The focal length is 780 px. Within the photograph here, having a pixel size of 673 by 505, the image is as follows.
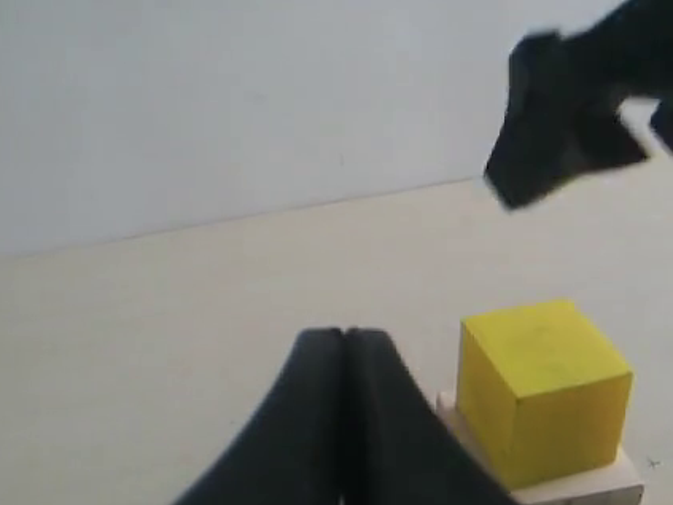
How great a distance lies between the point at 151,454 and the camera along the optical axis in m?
0.513

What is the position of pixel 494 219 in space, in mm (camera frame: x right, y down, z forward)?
(152, -32, 752)

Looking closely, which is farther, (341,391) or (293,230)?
(293,230)

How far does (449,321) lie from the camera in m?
0.620

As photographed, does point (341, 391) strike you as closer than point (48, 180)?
Yes

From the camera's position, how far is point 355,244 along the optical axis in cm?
71.9

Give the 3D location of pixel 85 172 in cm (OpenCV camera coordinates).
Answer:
(-22.2, -7.1, 69.3)

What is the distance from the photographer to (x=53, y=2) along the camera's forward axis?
0.611 metres

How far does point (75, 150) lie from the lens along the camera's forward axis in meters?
0.679

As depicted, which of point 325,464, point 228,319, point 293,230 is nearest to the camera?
point 325,464

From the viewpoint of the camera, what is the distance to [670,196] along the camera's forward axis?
781mm

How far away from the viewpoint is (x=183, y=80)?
675mm

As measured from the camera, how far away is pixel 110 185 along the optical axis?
706mm

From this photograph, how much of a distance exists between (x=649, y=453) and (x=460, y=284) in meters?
0.206

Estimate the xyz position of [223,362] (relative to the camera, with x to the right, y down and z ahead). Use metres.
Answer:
(-0.083, 0.080, 0.586)

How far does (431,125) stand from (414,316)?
0.768 feet

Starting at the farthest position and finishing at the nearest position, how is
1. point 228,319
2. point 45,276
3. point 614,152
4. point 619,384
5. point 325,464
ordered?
1. point 45,276
2. point 228,319
3. point 619,384
4. point 614,152
5. point 325,464

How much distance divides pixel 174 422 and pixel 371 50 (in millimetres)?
376

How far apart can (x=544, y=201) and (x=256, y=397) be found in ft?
1.240

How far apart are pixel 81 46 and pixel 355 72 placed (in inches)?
9.56

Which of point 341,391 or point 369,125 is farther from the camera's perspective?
point 369,125

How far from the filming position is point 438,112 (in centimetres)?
77.1

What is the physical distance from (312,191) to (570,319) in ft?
1.312
